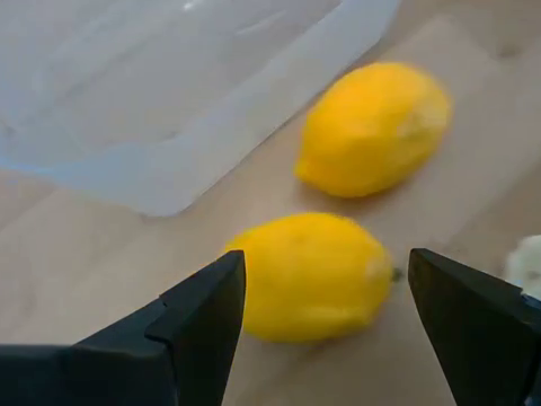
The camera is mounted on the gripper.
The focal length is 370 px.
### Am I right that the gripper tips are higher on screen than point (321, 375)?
Yes

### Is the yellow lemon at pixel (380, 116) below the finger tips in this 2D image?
No

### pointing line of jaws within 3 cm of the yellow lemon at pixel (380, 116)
No

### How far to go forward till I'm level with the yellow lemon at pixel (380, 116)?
48 mm

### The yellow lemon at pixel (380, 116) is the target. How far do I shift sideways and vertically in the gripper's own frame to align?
Right by 24 mm; up by 40 mm

